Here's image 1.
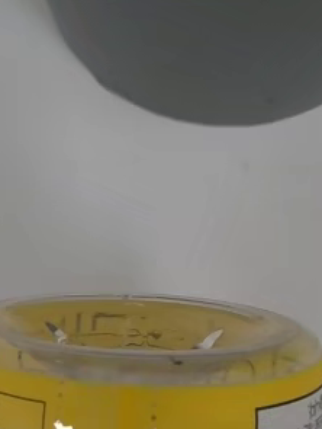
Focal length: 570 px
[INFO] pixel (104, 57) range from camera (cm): 22.0
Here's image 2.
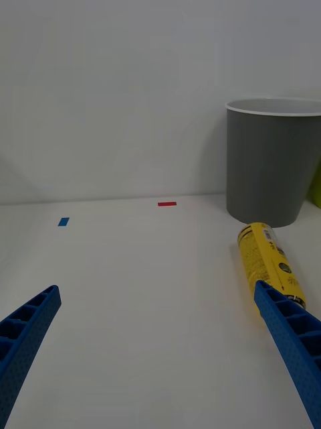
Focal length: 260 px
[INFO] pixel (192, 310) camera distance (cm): 37.1
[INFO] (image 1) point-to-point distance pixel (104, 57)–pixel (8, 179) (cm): 6.1
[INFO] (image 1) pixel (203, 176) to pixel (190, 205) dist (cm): 1.3
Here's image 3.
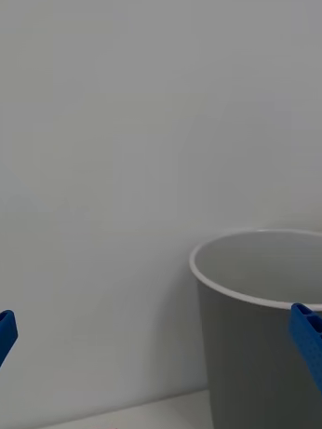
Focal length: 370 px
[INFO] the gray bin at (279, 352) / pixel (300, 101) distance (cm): 31.0
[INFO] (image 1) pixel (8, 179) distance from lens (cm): 22.9
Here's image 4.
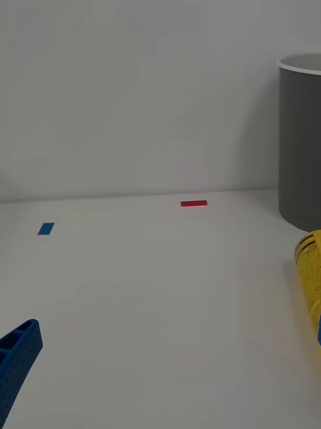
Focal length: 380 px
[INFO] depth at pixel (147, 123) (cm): 63.3
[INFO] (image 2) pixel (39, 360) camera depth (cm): 31.9
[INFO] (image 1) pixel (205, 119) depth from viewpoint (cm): 23.3
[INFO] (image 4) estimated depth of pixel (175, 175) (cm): 67.9
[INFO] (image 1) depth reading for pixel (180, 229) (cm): 22.3
